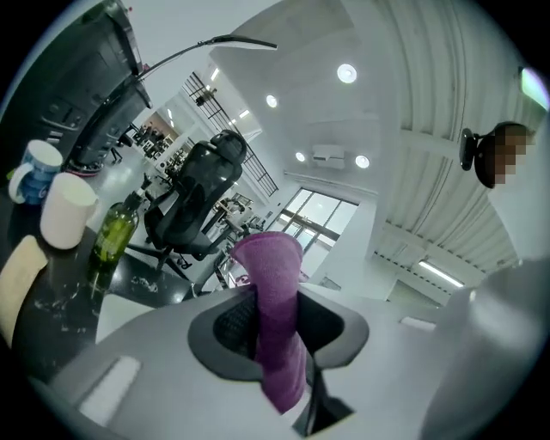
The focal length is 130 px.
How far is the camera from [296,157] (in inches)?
233.39

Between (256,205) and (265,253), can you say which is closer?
(265,253)

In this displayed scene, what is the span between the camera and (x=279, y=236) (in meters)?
0.101

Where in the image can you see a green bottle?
[116,232]

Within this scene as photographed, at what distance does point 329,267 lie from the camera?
12.669 feet

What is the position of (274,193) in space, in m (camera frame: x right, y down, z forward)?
(0.015, -1.442, 7.093)

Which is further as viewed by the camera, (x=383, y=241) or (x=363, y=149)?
(x=363, y=149)

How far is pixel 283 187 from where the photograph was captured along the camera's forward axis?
7188 millimetres

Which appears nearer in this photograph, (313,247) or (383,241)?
(383,241)

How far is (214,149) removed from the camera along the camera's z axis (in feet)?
2.236

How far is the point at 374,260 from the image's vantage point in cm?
330.5

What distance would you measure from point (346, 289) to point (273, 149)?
6.547 metres

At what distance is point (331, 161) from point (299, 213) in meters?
2.723

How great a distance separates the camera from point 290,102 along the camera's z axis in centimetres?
376.0

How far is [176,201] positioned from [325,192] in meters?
6.212

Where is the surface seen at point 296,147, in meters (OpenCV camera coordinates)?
(1.008, -3.366, 5.538)

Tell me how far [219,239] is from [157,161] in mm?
4711

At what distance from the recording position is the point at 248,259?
9.9 cm
